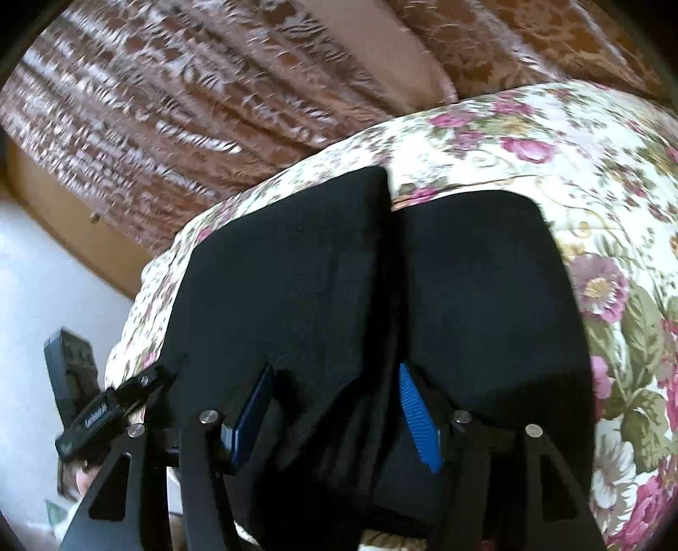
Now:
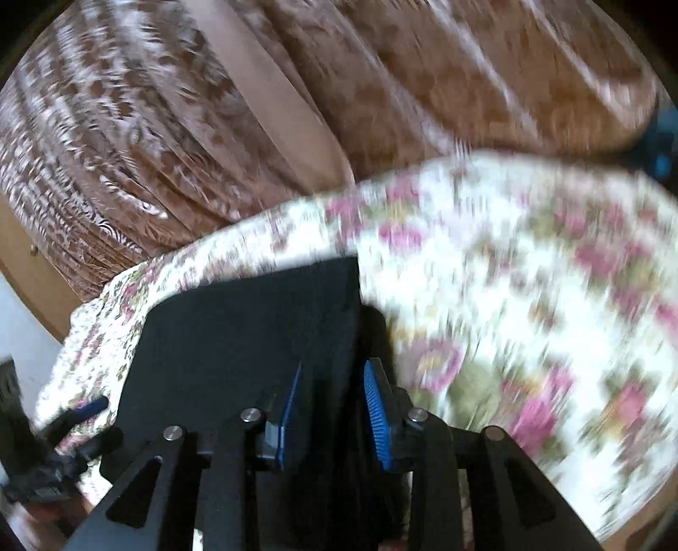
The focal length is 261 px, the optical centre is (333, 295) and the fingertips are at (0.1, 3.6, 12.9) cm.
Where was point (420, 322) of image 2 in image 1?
[576, 240]
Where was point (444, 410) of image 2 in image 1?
[620, 346]
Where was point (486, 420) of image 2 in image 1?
[656, 362]
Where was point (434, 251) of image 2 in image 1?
[567, 163]
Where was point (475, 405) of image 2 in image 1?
[646, 343]
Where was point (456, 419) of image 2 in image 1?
[632, 359]
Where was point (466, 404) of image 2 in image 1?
[639, 341]
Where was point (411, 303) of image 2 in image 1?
[564, 217]
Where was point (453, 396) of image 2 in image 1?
[625, 330]
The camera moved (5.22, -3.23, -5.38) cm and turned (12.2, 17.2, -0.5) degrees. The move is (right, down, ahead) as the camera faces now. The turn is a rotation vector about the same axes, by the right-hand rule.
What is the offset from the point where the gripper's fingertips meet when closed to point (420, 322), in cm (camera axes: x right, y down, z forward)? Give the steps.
Same point in image 1: (576, 240)
Lens distortion: too large to triangulate
Estimated depth ≈ 22.8 cm
Right of the camera ≈ 7.9 cm
Down from the camera ≈ 2.4 cm
Offset = (right, down, depth) - fingertips = (7.9, 2.4, 22.8) - (0.1, 3.6, 12.9) = (7.8, -1.2, 9.9) cm
Is that point where the fingertips would close? no
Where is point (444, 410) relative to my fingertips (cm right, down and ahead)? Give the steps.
Same point in image 1: (620, 346)
Lens distortion: too large to triangulate
Estimated depth ≈ 16.3 cm
Right of the camera ≈ 8.0 cm
Down from the camera ≈ 8.2 cm
Offset = (right, down, depth) - fingertips = (8.0, 8.2, 16.3) - (0.1, 3.6, 12.9) = (7.9, 4.6, 3.4) cm
Is that point where the fingertips would close? no
